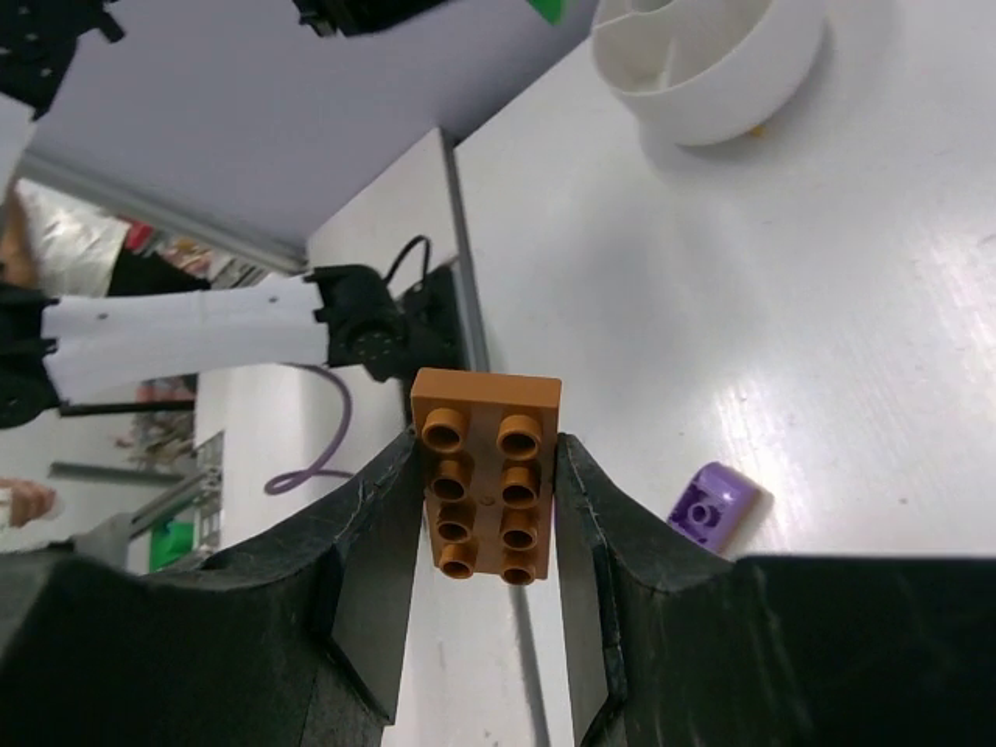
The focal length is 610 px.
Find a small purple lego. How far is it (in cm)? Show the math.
Position in the image: (718, 498)
Endpoints: (686, 488), (738, 522)
Size in the image = √((738 - 686)² + (522 - 488)²) = 62 px
Actual size ≈ 3.8 cm
Distance = focal length × actual size / size in the image = 610 × 3.8 / 62 = 37.4 cm
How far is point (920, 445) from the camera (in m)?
0.34
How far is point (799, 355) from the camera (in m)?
0.40
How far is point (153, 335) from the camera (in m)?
0.45
